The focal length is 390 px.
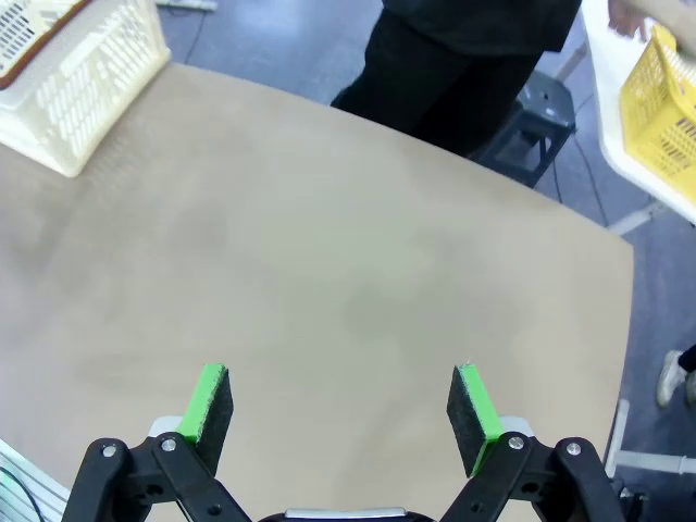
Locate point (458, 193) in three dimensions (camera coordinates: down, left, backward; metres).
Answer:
(-0.101, -0.142, -0.498)

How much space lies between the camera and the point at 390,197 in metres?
0.483

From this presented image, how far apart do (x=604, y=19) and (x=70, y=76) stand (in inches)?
45.87

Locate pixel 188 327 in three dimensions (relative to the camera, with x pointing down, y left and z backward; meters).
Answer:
(0.065, 0.179, -0.407)

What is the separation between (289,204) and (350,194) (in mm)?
76

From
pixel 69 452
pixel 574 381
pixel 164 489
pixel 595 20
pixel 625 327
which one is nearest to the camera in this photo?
pixel 164 489

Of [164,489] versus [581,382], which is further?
[581,382]

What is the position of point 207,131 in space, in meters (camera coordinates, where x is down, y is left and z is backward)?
(-0.186, 0.192, -0.481)

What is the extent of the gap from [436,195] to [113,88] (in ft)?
1.537

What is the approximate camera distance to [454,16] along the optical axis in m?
0.483

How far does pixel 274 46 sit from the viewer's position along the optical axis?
64.75 inches

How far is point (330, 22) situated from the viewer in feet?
5.676

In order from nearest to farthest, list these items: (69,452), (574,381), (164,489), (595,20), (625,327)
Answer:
(164,489), (69,452), (574,381), (625,327), (595,20)

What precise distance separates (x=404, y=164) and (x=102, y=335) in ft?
1.414

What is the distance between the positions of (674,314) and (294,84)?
2140mm

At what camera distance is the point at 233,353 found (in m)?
0.406

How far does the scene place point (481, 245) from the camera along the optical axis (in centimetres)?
48.1

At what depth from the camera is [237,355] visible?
0.406 metres

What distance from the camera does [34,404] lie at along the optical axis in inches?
13.77

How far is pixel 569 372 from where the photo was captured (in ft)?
1.465

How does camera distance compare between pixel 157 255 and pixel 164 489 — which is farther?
pixel 157 255

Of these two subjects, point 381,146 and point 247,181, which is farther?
point 381,146

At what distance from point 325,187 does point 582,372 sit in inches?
16.35
